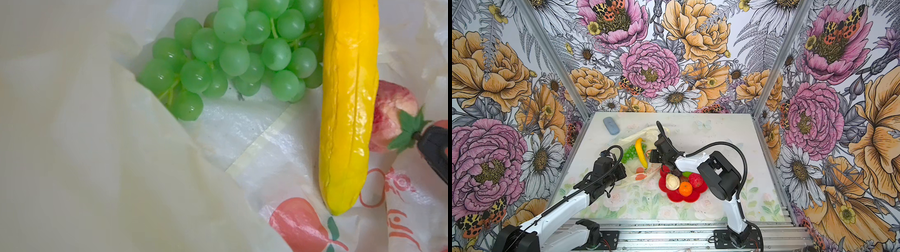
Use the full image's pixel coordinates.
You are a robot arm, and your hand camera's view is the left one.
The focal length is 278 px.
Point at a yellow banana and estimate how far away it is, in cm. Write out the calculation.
Pixel: (348, 79)
Edges: (322, 80), (378, 80)
Apparent size = 378 - 322 = 56 px
True size ≈ 3.4 cm
Distance from the camera = focal length · true size / apparent size = 278 · 3.4 / 56 = 16.9 cm
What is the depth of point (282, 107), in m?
0.216
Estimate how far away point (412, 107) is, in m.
0.210
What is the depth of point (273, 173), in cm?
19.8
